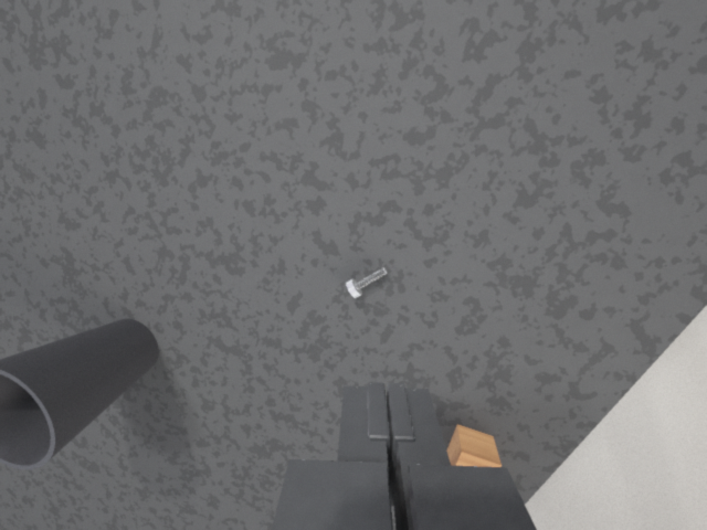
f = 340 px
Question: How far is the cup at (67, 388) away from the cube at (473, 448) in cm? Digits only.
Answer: 24.8

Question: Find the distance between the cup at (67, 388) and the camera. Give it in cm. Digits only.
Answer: 19.6

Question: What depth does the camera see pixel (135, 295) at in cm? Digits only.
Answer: 26.4

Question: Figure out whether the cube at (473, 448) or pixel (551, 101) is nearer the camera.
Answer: pixel (551, 101)

